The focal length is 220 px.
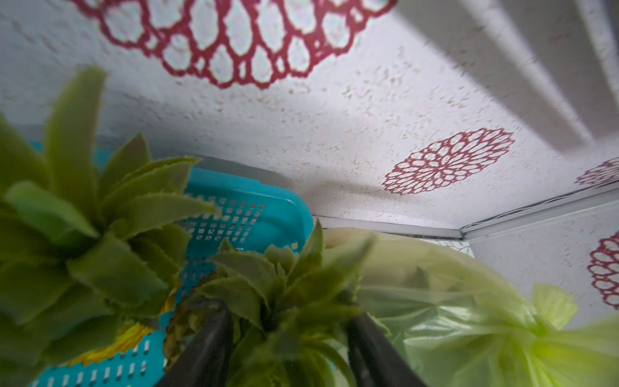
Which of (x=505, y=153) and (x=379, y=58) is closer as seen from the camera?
(x=379, y=58)

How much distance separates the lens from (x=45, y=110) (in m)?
0.16

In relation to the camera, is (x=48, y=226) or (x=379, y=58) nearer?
(x=48, y=226)

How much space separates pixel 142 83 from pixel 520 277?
34.38 inches

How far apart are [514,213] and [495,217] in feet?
0.13

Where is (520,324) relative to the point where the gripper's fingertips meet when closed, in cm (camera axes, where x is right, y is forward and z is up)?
(12.8, 2.7, -2.0)

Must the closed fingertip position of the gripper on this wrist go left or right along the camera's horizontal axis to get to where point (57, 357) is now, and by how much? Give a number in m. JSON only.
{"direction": "left", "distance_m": 0.077}

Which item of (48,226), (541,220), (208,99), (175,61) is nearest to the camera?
(48,226)

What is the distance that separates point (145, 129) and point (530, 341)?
29.4 centimetres

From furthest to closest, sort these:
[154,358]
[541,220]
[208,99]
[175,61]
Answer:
[541,220], [154,358], [208,99], [175,61]

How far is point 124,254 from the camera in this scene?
7.4 cm

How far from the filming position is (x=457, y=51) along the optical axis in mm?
166

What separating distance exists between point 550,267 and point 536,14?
66.2 cm

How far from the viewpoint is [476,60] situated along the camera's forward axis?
175mm

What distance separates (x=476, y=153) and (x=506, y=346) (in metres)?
0.26

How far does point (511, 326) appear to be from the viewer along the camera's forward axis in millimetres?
121

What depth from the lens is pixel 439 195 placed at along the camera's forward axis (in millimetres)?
409

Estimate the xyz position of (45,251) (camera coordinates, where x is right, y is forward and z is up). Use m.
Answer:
(-0.078, 0.068, -0.018)

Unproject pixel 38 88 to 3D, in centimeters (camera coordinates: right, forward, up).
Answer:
(-17.7, 14.9, 6.7)

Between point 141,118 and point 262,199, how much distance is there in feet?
0.40

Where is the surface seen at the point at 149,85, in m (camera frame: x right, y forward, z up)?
(-0.105, 0.157, 0.072)

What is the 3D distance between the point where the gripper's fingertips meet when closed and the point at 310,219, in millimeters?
148

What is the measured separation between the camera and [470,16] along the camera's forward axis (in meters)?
0.15

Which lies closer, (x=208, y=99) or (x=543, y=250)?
(x=208, y=99)

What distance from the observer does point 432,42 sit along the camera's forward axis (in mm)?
158

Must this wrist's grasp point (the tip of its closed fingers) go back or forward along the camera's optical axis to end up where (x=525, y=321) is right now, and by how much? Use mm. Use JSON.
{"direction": "forward", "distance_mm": 29}

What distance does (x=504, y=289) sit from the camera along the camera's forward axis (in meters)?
0.14
